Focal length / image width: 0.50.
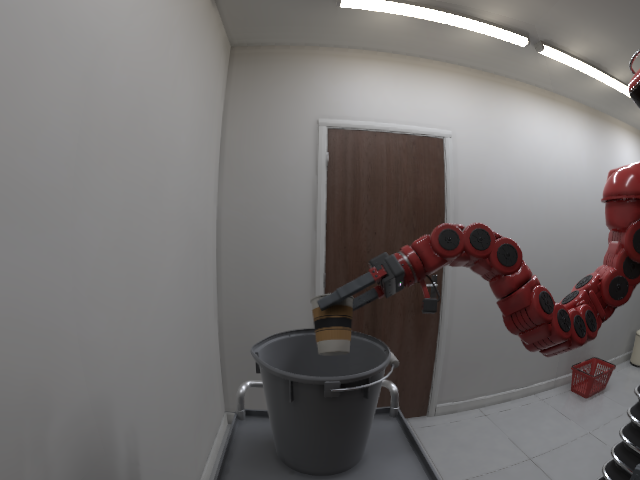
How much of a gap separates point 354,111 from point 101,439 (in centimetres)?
203.7

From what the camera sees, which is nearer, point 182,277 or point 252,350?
point 252,350

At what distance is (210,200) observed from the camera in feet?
5.62

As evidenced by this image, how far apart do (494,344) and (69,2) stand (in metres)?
2.76

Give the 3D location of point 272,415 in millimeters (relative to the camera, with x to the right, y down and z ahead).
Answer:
(-95, 350, 563)

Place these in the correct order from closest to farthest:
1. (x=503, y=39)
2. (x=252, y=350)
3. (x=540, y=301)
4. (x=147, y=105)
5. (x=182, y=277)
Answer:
(x=540, y=301), (x=252, y=350), (x=147, y=105), (x=182, y=277), (x=503, y=39)

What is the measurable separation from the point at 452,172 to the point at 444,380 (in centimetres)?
145.6

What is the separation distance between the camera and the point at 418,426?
1895 millimetres

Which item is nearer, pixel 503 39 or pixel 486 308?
pixel 503 39

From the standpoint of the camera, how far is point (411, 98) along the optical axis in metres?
1.92

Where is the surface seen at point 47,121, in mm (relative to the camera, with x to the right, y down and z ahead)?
(-529, -230, 426)

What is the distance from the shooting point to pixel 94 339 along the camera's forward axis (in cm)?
61.4

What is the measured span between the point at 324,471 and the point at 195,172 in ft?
4.39

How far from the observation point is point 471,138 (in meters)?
1.96

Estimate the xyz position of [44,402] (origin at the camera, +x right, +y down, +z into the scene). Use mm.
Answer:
(-537, 317, 394)

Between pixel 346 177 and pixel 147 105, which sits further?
pixel 346 177

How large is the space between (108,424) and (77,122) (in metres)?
0.75

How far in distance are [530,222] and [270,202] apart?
188.0cm

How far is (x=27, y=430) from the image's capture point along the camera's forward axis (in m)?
0.32

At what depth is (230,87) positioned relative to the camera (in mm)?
1840

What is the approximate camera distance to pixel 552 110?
2.01 metres

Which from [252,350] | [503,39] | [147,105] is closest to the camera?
[252,350]

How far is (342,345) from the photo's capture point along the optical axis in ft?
1.60
